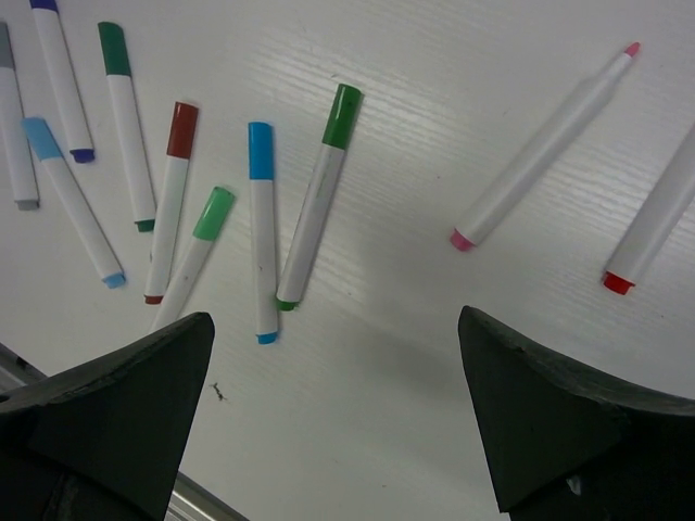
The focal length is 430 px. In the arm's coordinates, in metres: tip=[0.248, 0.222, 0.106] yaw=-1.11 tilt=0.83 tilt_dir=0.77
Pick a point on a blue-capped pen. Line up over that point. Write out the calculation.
Blue-capped pen: at (261, 228)
Where the gripper would land: (387, 287)
Gap right in the picture ≈ -0.070 m
Gap up in the picture ≈ 0.032 m
Picture right, in the arm's axes = (cos(yaw), sin(yaw)) = (cos(-1.11), sin(-1.11)) = (0.445, -0.896)
Picture up, in the arm's axes = (-sin(yaw), cos(yaw)) = (0.896, 0.445)
Move = gap right * picture right + gap up * picture up = -0.070 * (0.445, -0.896) + 0.032 * (0.896, 0.445) = (-0.002, 0.077) m
New position = tip + move = (0.248, 0.222) + (-0.002, 0.077) = (0.246, 0.299) m
Length of the move = sqrt((-0.002)^2 + 0.077^2) = 0.077 m
Lined up to begin with (within 0.02 m)? 0.077 >= 0.02, so no
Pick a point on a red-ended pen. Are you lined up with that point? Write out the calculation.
Red-ended pen: at (657, 217)
Where the gripper would land: (387, 287)
Gap right in the picture ≈ 0.117 m
Gap up in the picture ≈ 0.033 m
Picture right, in the arm's axes = (cos(yaw), sin(yaw)) = (cos(-1.11), sin(-1.11)) = (0.445, -0.896)
Picture up, in the arm's axes = (-sin(yaw), cos(yaw)) = (0.896, 0.445)
Move = gap right * picture right + gap up * picture up = 0.117 * (0.445, -0.896) + 0.033 * (0.896, 0.445) = (0.082, -0.090) m
New position = tip + move = (0.248, 0.222) + (0.082, -0.090) = (0.330, 0.132) m
Length of the move = sqrt(0.082^2 + (-0.090)^2) = 0.122 m
Lined up (within 0.02 m)? 0.122 >= 0.02, so no
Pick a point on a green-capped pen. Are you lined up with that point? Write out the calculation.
Green-capped pen: at (320, 195)
Where the gripper would land: (387, 287)
Gap right in the picture ≈ -0.035 m
Gap up in the picture ≈ 0.047 m
Picture right, in the arm's axes = (cos(yaw), sin(yaw)) = (cos(-1.11), sin(-1.11)) = (0.445, -0.896)
Picture up, in the arm's axes = (-sin(yaw), cos(yaw)) = (0.896, 0.445)
Move = gap right * picture right + gap up * picture up = -0.035 * (0.445, -0.896) + 0.047 * (0.896, 0.445) = (0.027, 0.052) m
New position = tip + move = (0.248, 0.222) + (0.027, 0.052) = (0.275, 0.274) m
Length of the move = sqrt(0.027^2 + 0.052^2) = 0.059 m
Lined up (within 0.02 m)? 0.059 >= 0.02, so no
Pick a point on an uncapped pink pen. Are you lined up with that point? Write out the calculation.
Uncapped pink pen: at (543, 147)
Where the gripper would land: (387, 287)
Gap right in the picture ≈ 0.072 m
Gap up in the picture ≈ 0.066 m
Picture right, in the arm's axes = (cos(yaw), sin(yaw)) = (cos(-1.11), sin(-1.11)) = (0.445, -0.896)
Picture up, in the arm's axes = (-sin(yaw), cos(yaw)) = (0.896, 0.445)
Move = gap right * picture right + gap up * picture up = 0.072 * (0.445, -0.896) + 0.066 * (0.896, 0.445) = (0.091, -0.035) m
New position = tip + move = (0.248, 0.222) + (0.091, -0.035) = (0.339, 0.187) m
Length of the move = sqrt(0.091^2 + (-0.035)^2) = 0.097 m
Lined up (within 0.02 m)? 0.097 >= 0.02, so no
